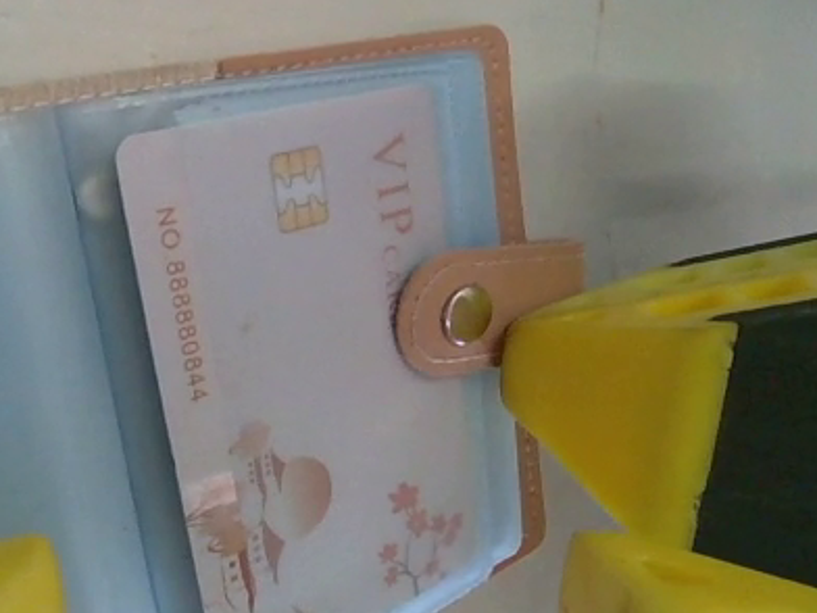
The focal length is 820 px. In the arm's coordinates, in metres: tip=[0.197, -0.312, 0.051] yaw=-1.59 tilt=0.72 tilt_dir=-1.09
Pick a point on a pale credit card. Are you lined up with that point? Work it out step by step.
Pale credit card: pixel (296, 376)
Where the gripper would land if it went straight down: (191, 501)
Gap right in the image: about 0.019 m
Gap up in the image: about 0.015 m
Image right, in the arm's axes = (cos(yaw), sin(yaw)) = (cos(-1.59), sin(-1.59)) = (-0.019, -1.000)
Image up, in the arm's axes = (-sin(yaw), cos(yaw)) = (1.000, -0.019)
Move = gap right * image right + gap up * image up = 0.019 * (-0.019, -1.000) + 0.015 * (1.000, -0.019) = (0.015, -0.019) m
Goal = tip + move = (0.197, -0.312) + (0.015, -0.019) = (0.212, -0.331) m
Distance to move = sqrt(0.015^2 + (-0.019)^2) = 0.024 m
Lined up (within 0.02 m)? 0.024 >= 0.02, so no
